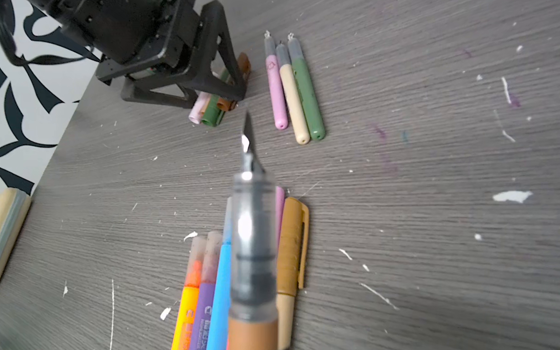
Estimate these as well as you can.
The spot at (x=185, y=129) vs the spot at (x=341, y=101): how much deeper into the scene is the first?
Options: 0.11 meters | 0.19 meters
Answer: 0.11 meters
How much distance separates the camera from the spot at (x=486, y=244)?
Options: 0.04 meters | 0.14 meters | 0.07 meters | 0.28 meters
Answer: 0.14 meters
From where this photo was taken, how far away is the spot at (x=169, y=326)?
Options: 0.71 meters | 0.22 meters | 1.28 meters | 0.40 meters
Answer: 0.22 meters
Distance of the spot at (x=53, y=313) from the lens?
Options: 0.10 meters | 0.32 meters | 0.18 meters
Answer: 0.32 meters
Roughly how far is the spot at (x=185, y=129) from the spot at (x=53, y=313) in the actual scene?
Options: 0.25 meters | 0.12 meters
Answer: 0.25 meters
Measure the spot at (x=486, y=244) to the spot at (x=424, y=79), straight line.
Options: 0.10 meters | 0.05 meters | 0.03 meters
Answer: 0.10 meters
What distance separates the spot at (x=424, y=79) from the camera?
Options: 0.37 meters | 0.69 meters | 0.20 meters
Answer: 0.20 meters
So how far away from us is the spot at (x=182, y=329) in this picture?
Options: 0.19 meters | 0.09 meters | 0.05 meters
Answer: 0.19 meters
